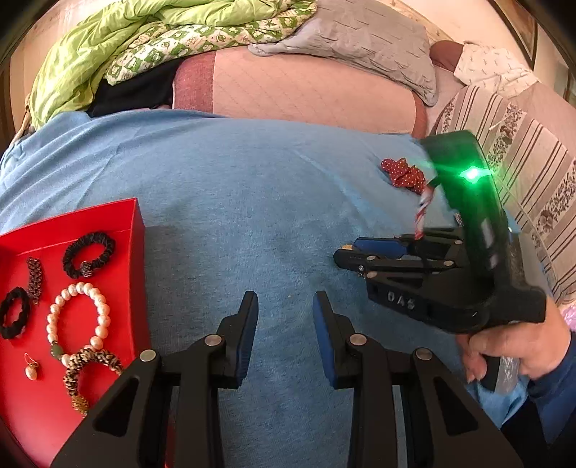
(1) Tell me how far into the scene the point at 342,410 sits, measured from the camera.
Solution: 11.2cm
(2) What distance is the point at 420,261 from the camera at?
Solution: 13.2cm
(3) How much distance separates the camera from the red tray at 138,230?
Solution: 15.8cm
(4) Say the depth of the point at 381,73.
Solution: 48.8cm
